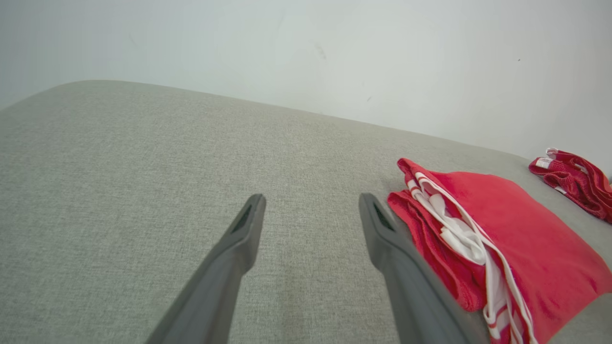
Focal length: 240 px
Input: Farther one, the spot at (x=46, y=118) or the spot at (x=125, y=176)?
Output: The spot at (x=46, y=118).
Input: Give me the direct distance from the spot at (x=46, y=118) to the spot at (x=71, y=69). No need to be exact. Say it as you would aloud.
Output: Four hundred twenty-nine millimetres.
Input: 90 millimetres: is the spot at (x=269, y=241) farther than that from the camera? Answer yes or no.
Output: Yes.
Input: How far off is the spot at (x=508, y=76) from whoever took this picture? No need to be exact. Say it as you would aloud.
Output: Six hundred twenty-four millimetres.
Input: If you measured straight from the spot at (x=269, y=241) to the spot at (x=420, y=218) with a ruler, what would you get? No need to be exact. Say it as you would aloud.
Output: One hundred thirty-five millimetres.
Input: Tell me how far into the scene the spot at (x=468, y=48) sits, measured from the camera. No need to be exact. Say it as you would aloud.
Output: Five hundred seventy-eight millimetres.
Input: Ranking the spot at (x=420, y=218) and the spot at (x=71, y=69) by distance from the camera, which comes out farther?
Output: The spot at (x=71, y=69).
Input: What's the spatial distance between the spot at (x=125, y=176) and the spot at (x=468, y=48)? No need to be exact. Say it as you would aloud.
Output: Seven hundred forty-four millimetres.
